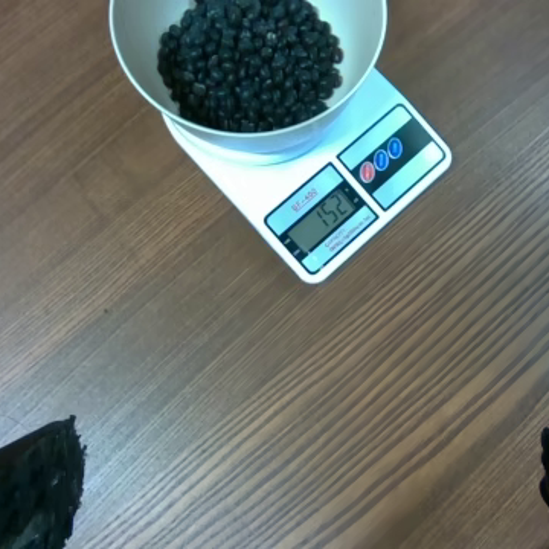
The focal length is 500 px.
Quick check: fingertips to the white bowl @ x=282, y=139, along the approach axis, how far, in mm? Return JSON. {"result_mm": 234}
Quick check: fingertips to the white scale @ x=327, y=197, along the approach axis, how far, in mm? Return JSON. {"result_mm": 282}
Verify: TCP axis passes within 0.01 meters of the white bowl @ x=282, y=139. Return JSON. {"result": false}
